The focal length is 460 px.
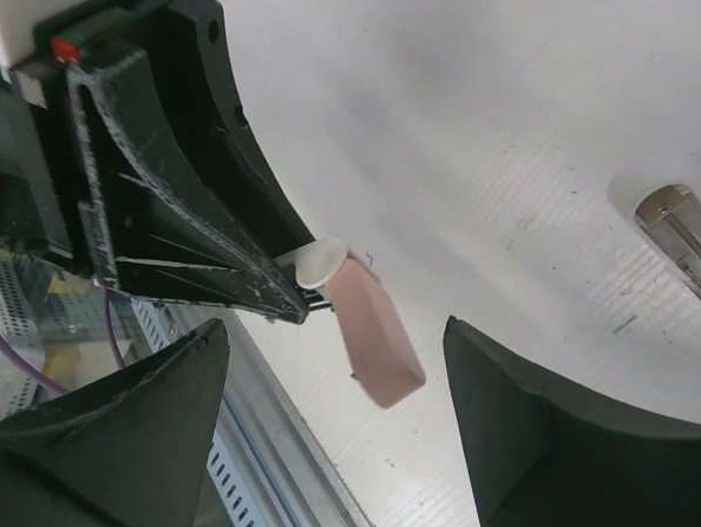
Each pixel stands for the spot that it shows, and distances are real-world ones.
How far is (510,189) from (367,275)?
0.110 m

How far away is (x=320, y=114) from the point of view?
340mm

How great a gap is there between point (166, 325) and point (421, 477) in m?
0.303

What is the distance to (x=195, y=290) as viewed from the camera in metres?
0.197

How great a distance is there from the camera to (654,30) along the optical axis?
0.697 feet

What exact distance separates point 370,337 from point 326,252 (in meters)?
0.040

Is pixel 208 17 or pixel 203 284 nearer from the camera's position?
pixel 208 17

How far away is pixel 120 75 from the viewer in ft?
0.415

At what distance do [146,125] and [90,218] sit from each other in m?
0.048

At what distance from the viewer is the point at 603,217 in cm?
22.0

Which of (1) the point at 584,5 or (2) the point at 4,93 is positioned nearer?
(2) the point at 4,93

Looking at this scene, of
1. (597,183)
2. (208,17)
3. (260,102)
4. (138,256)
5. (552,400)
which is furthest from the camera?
(260,102)

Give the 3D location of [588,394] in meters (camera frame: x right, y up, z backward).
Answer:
(0.045, -0.025, -0.088)

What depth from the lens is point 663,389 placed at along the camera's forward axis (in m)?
0.201

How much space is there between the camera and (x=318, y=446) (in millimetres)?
324

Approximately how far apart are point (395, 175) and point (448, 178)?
0.038m

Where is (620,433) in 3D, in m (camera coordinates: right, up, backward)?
(0.034, -0.022, -0.058)

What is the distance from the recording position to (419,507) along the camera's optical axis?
271 millimetres

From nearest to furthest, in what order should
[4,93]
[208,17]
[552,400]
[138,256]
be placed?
[552,400] < [4,93] < [208,17] < [138,256]

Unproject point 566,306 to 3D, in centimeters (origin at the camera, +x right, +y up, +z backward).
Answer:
(10.6, -2.1, -22.8)

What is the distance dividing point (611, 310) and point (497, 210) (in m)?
0.075

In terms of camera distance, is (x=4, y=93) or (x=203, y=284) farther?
(x=203, y=284)

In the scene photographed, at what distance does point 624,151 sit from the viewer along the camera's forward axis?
0.710 ft
